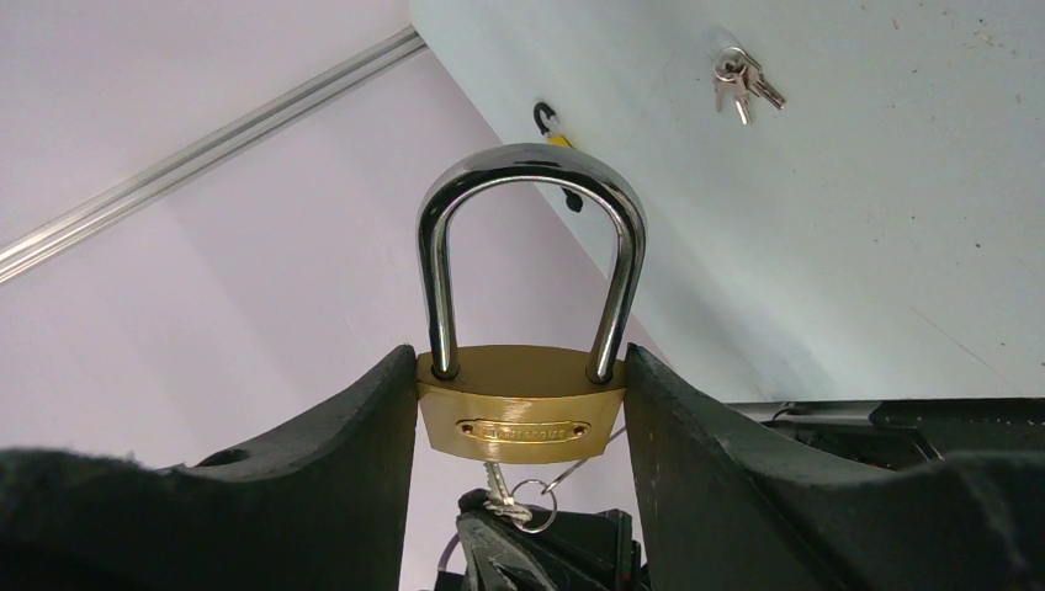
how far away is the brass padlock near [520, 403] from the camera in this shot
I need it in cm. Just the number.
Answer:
13.9
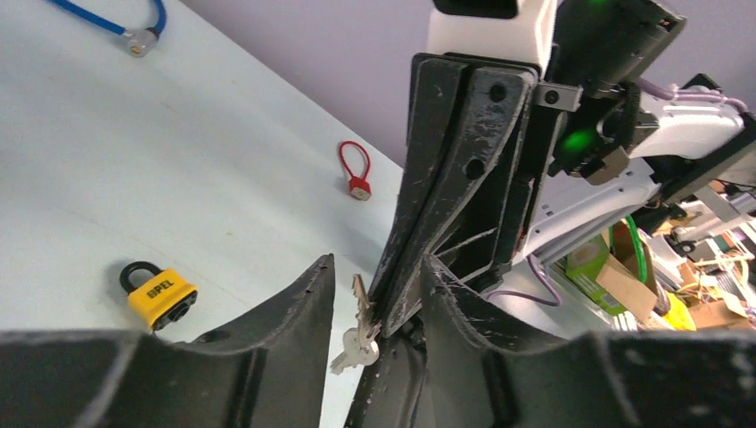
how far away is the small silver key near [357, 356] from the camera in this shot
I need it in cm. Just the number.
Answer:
16.7
